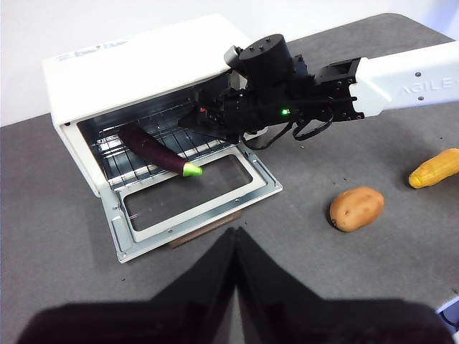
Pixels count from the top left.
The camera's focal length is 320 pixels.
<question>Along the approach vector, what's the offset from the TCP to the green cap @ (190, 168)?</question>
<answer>0.409m</answer>
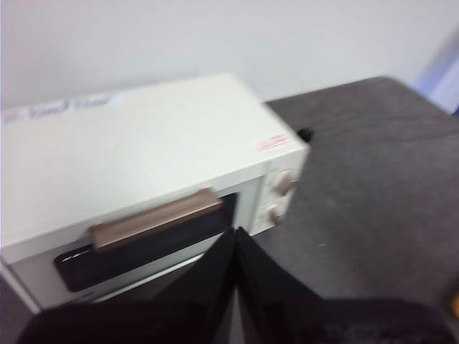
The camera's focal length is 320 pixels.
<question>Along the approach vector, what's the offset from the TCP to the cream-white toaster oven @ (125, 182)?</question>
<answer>0.211m</answer>
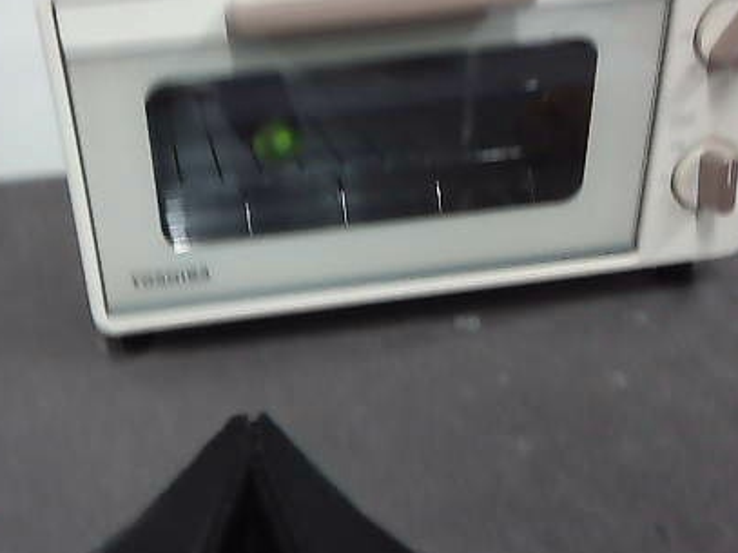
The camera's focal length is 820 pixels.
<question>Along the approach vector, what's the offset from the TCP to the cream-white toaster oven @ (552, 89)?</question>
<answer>0.303m</answer>
